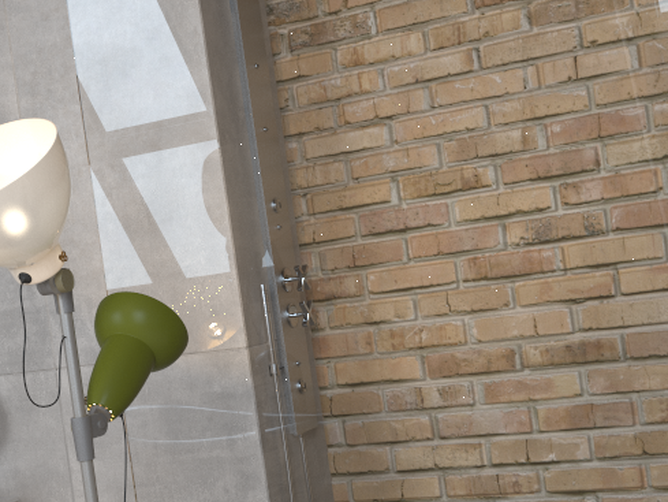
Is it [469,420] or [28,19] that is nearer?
[469,420]

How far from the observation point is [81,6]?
7.92 ft

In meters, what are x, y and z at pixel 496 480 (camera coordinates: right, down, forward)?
(0.28, 0.40, 2.15)

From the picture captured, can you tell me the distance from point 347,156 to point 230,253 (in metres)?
0.30

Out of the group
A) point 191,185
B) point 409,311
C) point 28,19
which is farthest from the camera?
point 28,19

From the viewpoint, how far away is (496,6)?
2.12 m

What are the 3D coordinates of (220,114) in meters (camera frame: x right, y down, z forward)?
(-0.22, -0.26, 2.31)

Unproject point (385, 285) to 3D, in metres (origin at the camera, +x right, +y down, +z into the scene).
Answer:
(0.09, 0.06, 2.21)

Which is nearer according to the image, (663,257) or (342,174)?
(663,257)

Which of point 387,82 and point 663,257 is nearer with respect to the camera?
point 663,257

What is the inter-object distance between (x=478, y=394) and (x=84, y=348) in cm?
137

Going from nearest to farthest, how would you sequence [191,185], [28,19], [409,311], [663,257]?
[663,257]
[409,311]
[191,185]
[28,19]

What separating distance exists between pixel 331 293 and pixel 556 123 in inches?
19.7

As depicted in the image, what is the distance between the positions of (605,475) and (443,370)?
32 cm

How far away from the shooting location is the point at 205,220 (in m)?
2.33

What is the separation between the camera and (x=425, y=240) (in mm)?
2180

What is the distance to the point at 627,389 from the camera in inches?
81.4

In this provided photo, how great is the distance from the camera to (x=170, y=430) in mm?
2376

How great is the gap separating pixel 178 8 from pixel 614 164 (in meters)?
0.87

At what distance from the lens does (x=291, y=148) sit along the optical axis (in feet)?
7.43

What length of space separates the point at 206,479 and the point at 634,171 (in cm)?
98

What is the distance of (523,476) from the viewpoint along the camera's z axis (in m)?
2.13

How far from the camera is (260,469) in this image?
231cm
